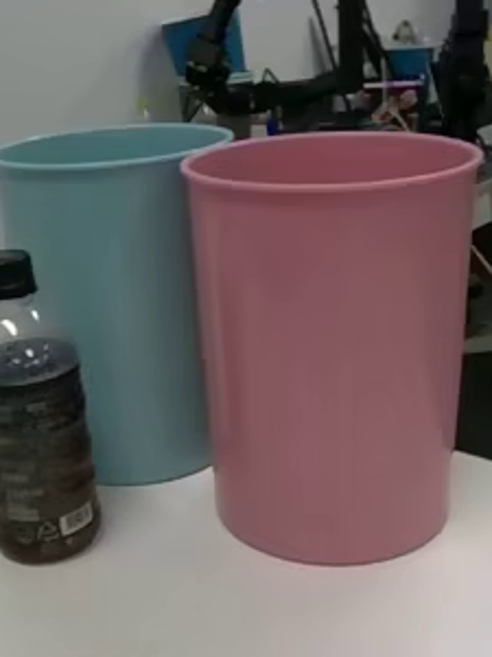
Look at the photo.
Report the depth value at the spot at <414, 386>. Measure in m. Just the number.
0.462
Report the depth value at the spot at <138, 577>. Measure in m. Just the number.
0.491
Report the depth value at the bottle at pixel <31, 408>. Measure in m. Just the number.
0.468
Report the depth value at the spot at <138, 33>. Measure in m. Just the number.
2.125
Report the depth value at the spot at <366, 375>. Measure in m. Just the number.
0.450
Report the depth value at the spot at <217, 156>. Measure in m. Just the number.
0.529
